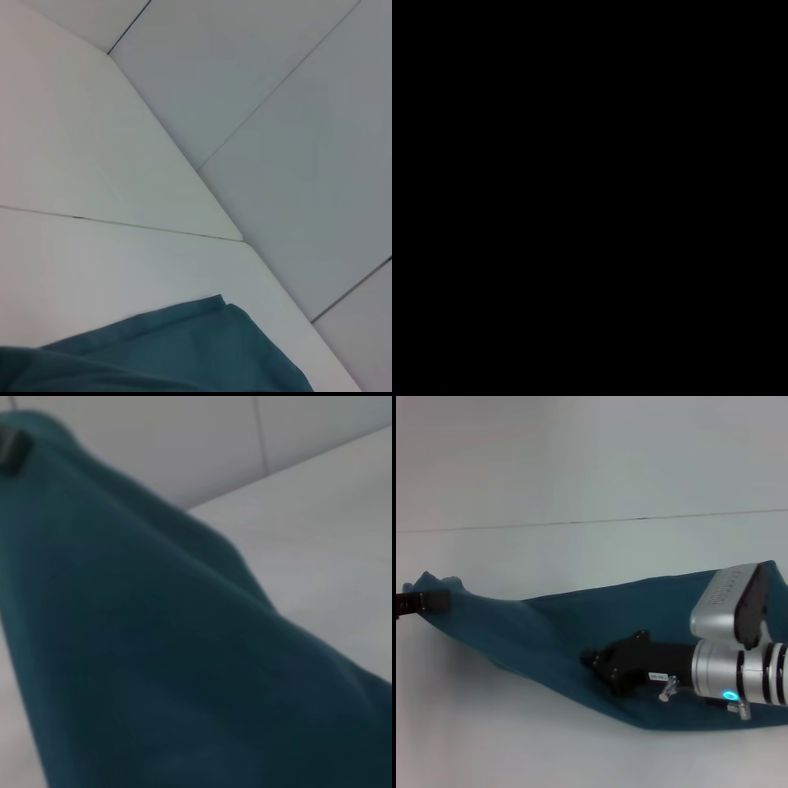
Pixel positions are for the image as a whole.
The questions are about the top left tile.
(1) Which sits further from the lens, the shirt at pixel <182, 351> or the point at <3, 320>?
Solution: The shirt at pixel <182, 351>.
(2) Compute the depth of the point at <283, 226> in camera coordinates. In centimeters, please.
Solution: 93.9 cm.
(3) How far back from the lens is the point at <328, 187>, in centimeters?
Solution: 90.5 cm.
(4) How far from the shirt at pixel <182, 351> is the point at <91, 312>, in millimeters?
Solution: 115 mm.
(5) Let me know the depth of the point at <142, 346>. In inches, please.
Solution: 18.7 in.
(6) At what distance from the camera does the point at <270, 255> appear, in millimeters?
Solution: 944 mm.
